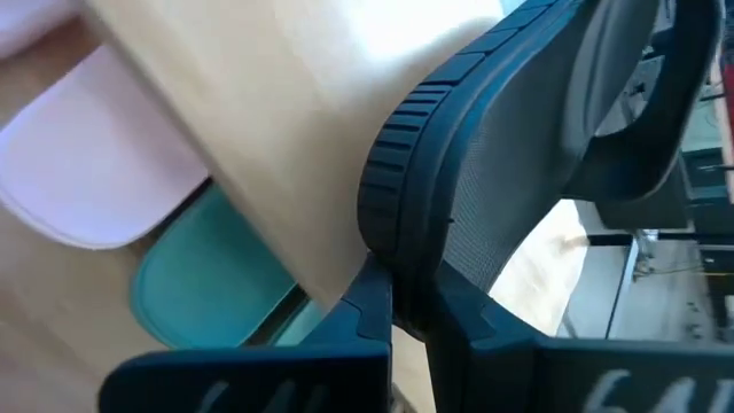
Find the depth of the point at <34, 162>. Measure in millimetres. Digits only. 172
Which is closest to the camera between the point at <24, 312> and the point at <155, 231>? point at <24, 312>
If I'm looking through this camera, how far away is the point at <13, 64>? Measure in millimetres. Digits only. 189
I'd like to know the distance between the point at <202, 309> and the point at <155, 231>. Measure in millimetres. Digits only. 56
Depth estimate for the point at <109, 263>, please. Measure in millimetres. Digits only. 208
depth of the point at <147, 348>
Measure in millimetres. Digits only. 217
What is the true 3D distance from the point at <109, 263> to the point at <147, 348>? Measure in millimetres. Digits only. 54
